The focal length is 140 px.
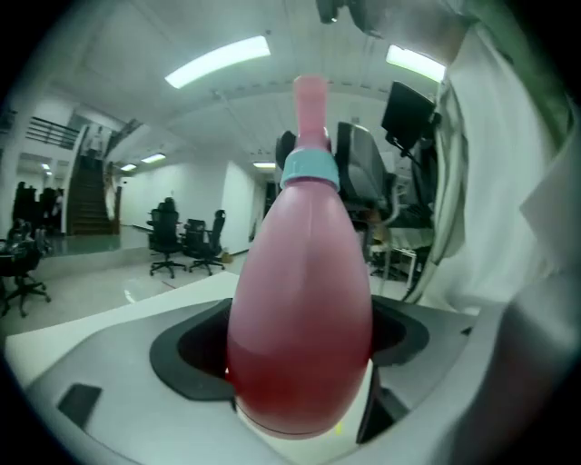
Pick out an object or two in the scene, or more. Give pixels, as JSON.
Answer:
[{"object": "teal collar", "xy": [309, 169]}]

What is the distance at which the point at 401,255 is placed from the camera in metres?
2.563

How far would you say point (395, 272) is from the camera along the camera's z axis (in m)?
2.576
